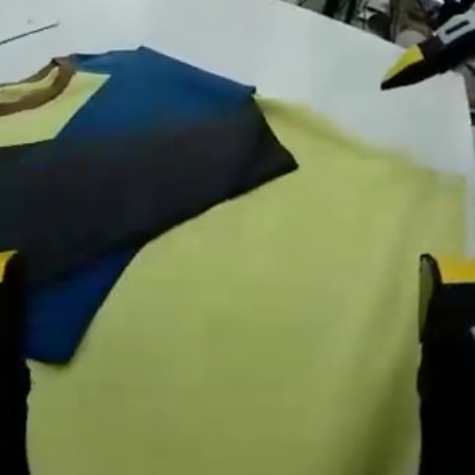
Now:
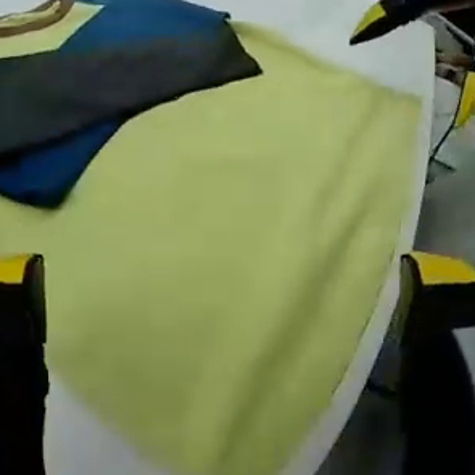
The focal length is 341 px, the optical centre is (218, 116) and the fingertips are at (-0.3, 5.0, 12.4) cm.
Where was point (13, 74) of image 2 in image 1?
[3, 173]
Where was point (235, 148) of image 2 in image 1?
[273, 282]
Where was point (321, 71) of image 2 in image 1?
[360, 156]
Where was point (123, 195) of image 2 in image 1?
[141, 349]
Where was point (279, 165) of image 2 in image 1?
[323, 298]
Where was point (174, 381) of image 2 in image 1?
out of view
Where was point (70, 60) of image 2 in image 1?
[69, 155]
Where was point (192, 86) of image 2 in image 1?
[218, 195]
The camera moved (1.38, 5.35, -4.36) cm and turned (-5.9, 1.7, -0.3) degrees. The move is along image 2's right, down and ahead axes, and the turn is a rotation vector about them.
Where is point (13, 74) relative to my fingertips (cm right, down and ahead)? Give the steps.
Same point in image 1: (3, 173)
Lens distortion: too large to triangulate
Depth by eye: about 24.5 cm
Right of the camera: about -17.0 cm
Down from the camera: about -3.5 cm
Offset = (right, down, depth) - fingertips = (-17.0, -3.5, 24.5) - (-0.3, 5.0, 12.4) = (-16.7, -8.5, 12.1) cm
Would the fingertips close on that exact spot? no
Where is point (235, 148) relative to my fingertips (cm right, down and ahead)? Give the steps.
Same point in image 1: (273, 282)
Lens distortion: too large to triangulate
Depth by eye: about 23.0 cm
Right of the camera = (x - centre x) * depth / focal length = (235 - 218) * 23.0 / 341 = 1.1 cm
Down from the camera = (y - centre y) * depth / focal length = (148 - 116) * 23.0 / 341 = 2.2 cm
Offset = (right, down, depth) - fingertips = (1.1, 2.2, 23.0) - (-0.3, 5.0, 12.4) = (1.4, -2.8, 10.6) cm
Would the fingertips close on that exact spot? no
